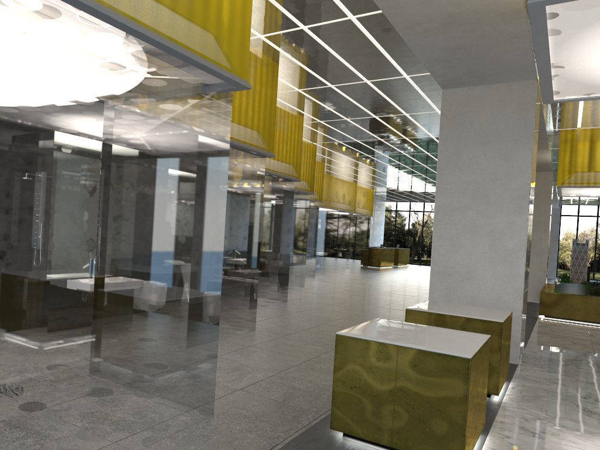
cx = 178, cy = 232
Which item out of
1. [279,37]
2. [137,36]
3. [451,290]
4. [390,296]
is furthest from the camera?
[390,296]

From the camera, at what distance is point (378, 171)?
1087 inches

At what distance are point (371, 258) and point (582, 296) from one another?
2347 centimetres

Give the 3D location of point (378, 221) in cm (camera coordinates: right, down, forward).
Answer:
(1875, -107, 4694)

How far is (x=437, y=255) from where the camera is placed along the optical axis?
406 inches

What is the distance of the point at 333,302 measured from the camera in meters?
16.7

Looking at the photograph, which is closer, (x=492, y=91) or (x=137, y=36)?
(x=137, y=36)

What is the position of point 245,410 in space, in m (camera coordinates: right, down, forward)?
(0.82, 2.18, 6.12)

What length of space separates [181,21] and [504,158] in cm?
791

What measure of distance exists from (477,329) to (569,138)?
1192 cm

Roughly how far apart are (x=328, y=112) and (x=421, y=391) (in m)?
11.5

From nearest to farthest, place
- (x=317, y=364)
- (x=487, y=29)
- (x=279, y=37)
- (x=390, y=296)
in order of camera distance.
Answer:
1. (x=487, y=29)
2. (x=317, y=364)
3. (x=279, y=37)
4. (x=390, y=296)

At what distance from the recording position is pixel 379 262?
38366 millimetres

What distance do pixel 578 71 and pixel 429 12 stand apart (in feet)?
7.02

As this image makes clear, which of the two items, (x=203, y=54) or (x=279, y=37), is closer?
(x=203, y=54)

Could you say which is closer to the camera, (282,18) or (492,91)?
(282,18)

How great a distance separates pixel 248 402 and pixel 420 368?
2262mm

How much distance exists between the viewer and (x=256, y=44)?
32.6 feet

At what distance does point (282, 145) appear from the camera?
14775mm

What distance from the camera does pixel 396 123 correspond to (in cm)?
1587

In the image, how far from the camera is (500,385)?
7198 millimetres

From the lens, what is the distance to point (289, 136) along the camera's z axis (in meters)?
15.1

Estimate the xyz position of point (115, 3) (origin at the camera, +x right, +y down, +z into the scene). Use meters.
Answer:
(-0.52, -1.89, 4.13)
